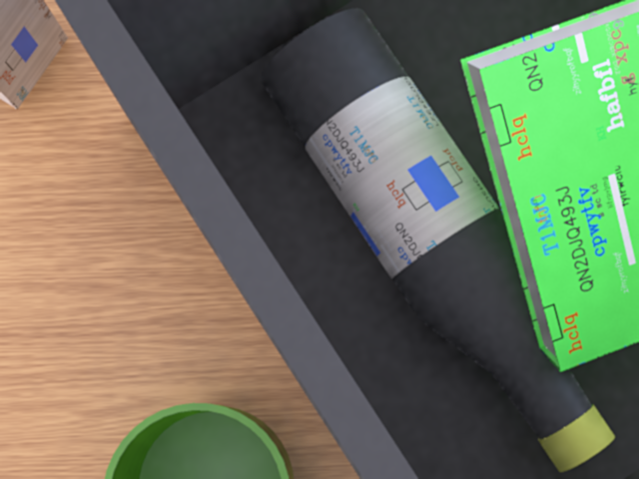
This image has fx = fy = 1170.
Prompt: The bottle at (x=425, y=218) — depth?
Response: 20.6 in

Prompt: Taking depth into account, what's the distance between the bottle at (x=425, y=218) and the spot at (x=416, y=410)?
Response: 4.1 in

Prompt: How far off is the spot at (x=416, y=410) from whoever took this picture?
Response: 22.4 in

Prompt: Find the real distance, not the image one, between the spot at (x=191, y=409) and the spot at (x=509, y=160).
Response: 6.6 in

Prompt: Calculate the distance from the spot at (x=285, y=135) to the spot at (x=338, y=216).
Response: 1.9 in

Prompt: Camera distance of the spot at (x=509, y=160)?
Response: 18.6 in

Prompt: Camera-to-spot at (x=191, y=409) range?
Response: 19.2 in

